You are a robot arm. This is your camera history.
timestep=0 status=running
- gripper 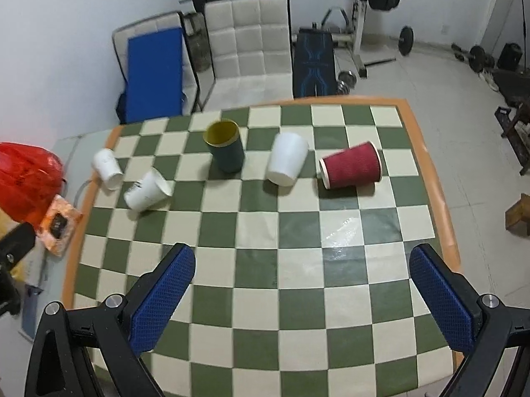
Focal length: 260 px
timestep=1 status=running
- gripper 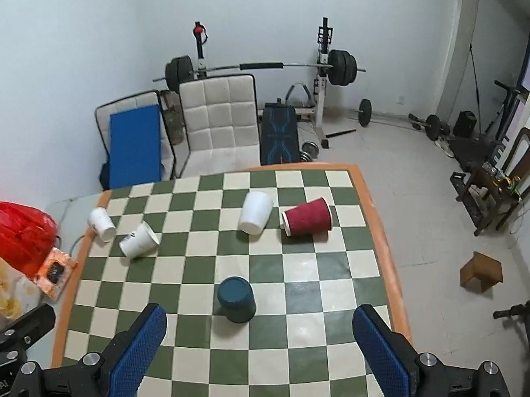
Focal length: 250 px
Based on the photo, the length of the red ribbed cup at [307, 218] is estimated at 124 mm.
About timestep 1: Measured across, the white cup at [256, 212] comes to 76 mm.
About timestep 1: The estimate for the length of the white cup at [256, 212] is 121 mm.
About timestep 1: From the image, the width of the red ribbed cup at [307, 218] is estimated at 85 mm.
